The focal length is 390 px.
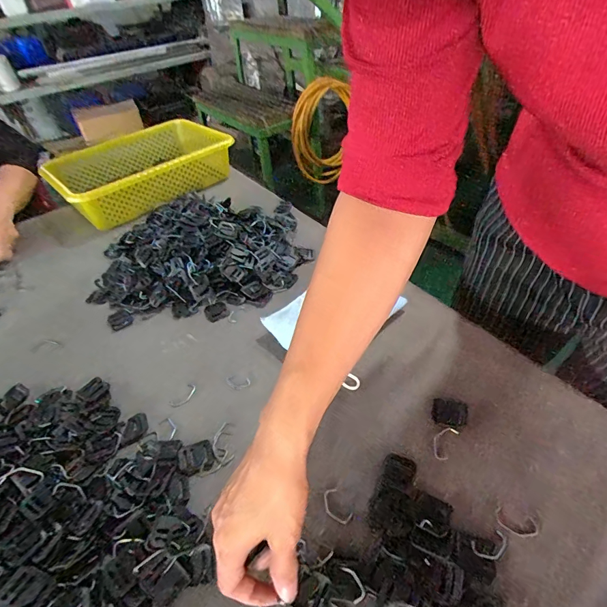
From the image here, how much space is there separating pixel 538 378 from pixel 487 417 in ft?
0.269

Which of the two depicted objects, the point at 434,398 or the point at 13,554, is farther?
the point at 434,398

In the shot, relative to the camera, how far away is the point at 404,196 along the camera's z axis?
0.978ft

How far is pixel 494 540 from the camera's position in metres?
0.322

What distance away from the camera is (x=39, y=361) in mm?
512

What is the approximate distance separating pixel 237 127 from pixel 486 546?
2.500 meters

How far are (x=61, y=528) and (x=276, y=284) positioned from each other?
37.8 centimetres

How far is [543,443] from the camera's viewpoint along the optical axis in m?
0.383

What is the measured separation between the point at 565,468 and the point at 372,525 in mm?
191

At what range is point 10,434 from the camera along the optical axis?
41.2 cm

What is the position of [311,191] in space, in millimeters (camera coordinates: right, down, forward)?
(35, -499, 1744)

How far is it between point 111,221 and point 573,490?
32.25 inches

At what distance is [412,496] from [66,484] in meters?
0.327

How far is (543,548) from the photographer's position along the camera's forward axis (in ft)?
1.039

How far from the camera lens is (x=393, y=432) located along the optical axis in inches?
15.73

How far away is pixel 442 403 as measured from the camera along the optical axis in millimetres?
423

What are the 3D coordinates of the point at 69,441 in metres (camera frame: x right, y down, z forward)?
(-0.247, 0.146, 0.412)

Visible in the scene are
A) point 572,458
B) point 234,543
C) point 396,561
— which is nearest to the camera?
point 234,543

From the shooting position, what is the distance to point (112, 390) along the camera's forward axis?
46.7 cm

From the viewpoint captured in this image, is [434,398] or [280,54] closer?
[434,398]

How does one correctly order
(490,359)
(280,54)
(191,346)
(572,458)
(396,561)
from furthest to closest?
(280,54)
(191,346)
(490,359)
(572,458)
(396,561)

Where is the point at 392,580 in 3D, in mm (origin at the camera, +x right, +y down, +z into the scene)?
(69, 215, 302)

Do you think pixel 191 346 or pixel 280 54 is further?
pixel 280 54
